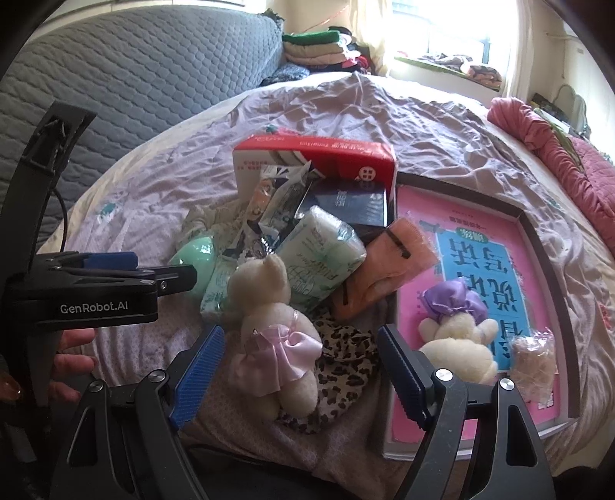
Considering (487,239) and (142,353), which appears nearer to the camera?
(142,353)

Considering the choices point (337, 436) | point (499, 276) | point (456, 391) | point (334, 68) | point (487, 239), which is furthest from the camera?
point (334, 68)

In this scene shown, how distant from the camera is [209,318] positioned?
7.03 inches

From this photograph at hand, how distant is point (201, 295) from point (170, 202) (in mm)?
197

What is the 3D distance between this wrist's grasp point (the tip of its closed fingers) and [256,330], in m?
0.03

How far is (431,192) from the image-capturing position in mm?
280

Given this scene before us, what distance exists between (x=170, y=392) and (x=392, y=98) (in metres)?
0.91

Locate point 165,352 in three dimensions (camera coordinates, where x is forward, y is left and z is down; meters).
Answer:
(0.166, 0.116, 0.076)

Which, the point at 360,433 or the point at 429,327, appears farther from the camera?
the point at 429,327

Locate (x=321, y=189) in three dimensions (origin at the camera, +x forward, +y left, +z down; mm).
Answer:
(215, -17, -69)

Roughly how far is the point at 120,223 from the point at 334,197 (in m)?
0.31

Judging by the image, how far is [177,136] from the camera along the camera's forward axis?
0.50m

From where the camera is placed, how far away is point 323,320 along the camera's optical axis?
7.23 inches

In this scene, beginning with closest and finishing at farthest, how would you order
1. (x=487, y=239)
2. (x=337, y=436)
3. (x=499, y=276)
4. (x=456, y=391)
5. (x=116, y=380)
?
(x=456, y=391) < (x=337, y=436) < (x=116, y=380) < (x=499, y=276) < (x=487, y=239)

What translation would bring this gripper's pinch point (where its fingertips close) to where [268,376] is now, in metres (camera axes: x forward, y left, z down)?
(-0.011, 0.020, 0.025)

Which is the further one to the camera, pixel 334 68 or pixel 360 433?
pixel 334 68

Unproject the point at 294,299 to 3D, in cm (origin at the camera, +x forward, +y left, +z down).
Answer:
(18.2, 0.7, 2.7)

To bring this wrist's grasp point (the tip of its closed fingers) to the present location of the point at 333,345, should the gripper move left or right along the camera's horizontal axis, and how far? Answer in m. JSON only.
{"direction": "right", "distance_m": 0.020}

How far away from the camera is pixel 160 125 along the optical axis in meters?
0.56

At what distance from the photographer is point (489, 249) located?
22.6 centimetres

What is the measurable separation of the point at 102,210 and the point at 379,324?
46.1 centimetres

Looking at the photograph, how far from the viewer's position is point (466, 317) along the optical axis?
5.46 inches

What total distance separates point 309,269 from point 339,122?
455 millimetres

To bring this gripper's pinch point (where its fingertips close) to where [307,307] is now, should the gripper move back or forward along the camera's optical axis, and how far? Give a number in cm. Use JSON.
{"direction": "forward", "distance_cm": 5.8}

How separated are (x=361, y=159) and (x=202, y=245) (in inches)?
6.77

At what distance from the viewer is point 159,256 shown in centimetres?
23.5

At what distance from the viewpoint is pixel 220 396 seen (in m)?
0.15
